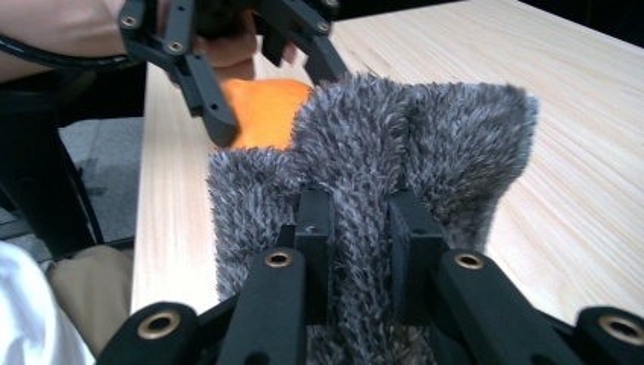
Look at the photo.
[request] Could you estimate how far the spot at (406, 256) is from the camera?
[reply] The spot at (406, 256) lies at roughly 72 millimetres from the camera.
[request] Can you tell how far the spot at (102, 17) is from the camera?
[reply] The distance between the camera and the spot at (102, 17) comes out to 250 millimetres.
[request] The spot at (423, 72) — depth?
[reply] The distance between the camera and the spot at (423, 72) comes out to 394 millimetres.
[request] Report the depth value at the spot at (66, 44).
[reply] The estimated depth of the spot at (66, 44) from the camera is 260 millimetres.
